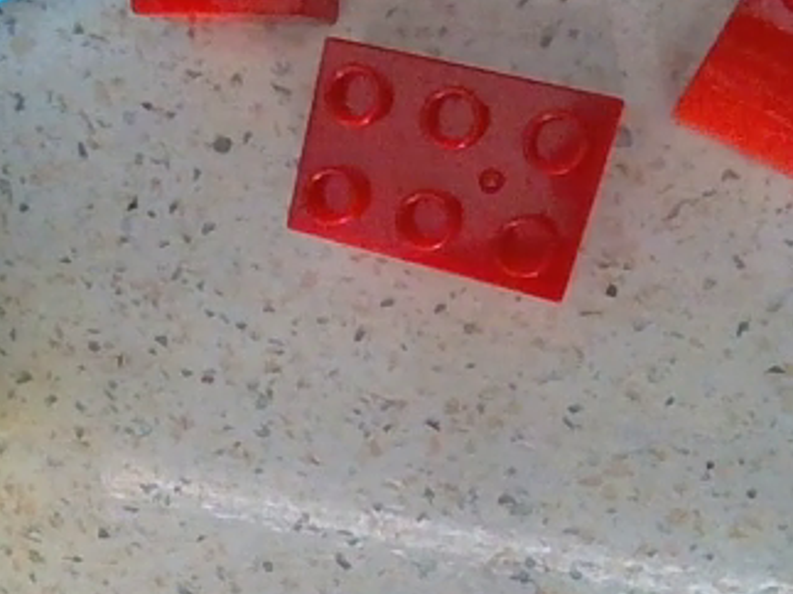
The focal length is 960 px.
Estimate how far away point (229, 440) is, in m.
0.202
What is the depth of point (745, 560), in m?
0.171
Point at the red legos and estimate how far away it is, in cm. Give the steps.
Pixel: (457, 165)
Endpoints: (305, 130), (596, 203)
Span in the image = √((596 - 305)² + (203 - 130)²) = 300 px
True span ≈ 4.8 cm
Distance = focal length · true span / span in the image = 960 · 4.8 / 300 = 15.4 cm
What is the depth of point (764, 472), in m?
0.166
